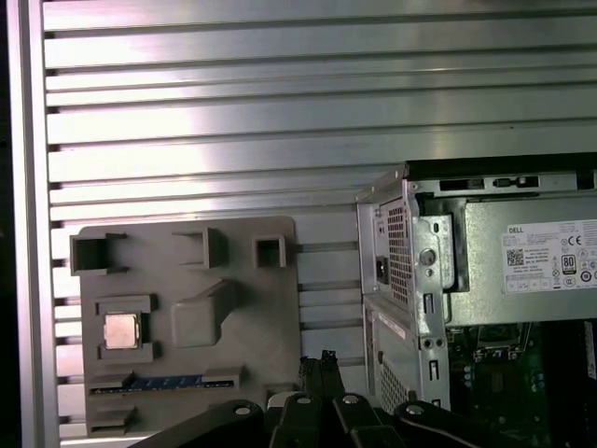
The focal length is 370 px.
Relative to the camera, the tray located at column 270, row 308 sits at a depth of 375 millimetres.
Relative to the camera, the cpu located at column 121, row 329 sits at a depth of 356 millimetres.
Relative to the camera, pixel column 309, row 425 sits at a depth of 94 millimetres.
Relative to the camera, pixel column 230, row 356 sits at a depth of 371 millimetres.
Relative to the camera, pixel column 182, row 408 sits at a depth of 367 millimetres.
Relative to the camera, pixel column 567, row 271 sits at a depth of 228 millimetres.
